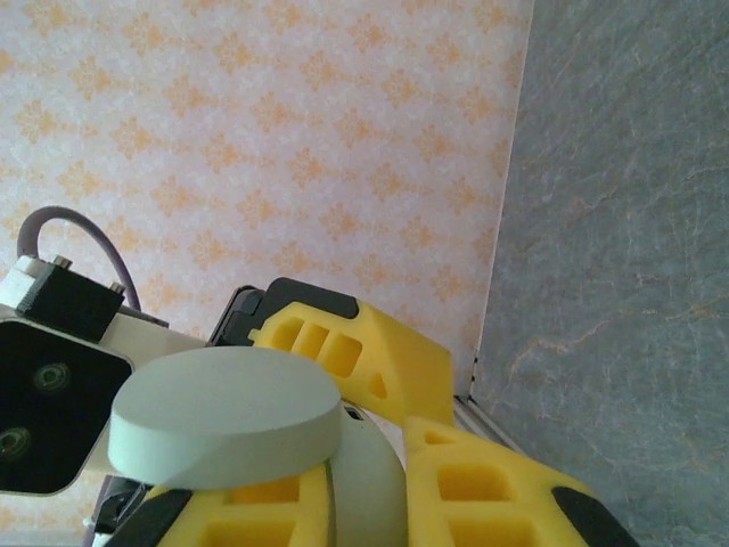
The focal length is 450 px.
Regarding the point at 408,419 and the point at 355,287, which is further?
the point at 355,287

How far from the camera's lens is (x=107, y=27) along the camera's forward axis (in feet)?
1.989

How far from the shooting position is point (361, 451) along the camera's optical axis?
3.19 inches

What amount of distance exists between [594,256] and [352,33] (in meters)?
0.481

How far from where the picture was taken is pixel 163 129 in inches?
24.76

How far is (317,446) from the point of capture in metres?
0.073

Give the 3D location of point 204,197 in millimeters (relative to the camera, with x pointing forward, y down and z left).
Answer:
(645, -105, 239)

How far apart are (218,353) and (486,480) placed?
6.0cm

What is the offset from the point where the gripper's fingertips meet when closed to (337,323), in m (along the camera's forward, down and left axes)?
(0.026, -0.021, 0.009)

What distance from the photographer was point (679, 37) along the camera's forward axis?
35.2 centimetres

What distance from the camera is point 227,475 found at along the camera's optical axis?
0.064 meters

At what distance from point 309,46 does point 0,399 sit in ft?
2.138

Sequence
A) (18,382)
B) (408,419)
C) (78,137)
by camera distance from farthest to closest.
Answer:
(78,137)
(18,382)
(408,419)

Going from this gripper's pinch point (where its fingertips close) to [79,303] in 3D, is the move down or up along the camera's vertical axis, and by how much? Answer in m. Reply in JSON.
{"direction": "up", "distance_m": 0.025}

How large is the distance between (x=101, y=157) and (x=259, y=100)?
0.234 m

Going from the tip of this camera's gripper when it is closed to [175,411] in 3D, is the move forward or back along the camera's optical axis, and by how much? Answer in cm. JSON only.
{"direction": "back", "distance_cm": 2.3}

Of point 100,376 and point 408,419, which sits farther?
point 100,376

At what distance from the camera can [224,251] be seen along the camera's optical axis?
65.6cm

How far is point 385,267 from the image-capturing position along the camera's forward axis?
0.698 meters

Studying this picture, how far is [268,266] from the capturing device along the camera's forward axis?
668 millimetres

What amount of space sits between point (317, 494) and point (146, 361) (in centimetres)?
11.1

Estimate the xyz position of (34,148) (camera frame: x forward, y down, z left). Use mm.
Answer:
(604, -166, 458)

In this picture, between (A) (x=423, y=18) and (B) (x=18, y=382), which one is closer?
(B) (x=18, y=382)

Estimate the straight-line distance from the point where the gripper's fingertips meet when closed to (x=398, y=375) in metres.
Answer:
0.017

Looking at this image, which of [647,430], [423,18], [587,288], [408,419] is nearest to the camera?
[408,419]

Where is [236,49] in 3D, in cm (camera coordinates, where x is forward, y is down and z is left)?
(63.7, -31.7, 19.1)

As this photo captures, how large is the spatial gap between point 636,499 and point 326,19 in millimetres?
684
